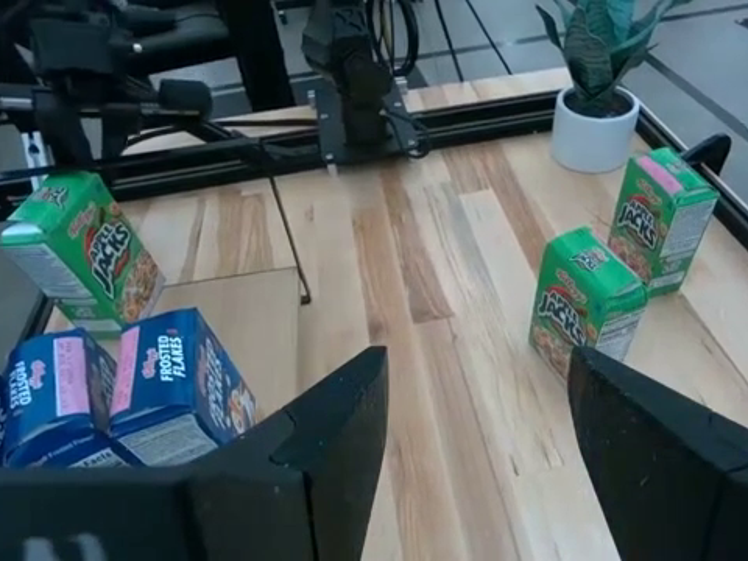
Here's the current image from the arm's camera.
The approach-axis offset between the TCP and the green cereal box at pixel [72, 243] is 28 cm.
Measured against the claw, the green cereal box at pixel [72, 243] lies left.
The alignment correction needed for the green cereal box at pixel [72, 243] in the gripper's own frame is 29 cm left and 5 cm down.
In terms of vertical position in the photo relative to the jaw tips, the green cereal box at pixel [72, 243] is further up.
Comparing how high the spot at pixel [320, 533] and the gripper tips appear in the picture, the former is lower.
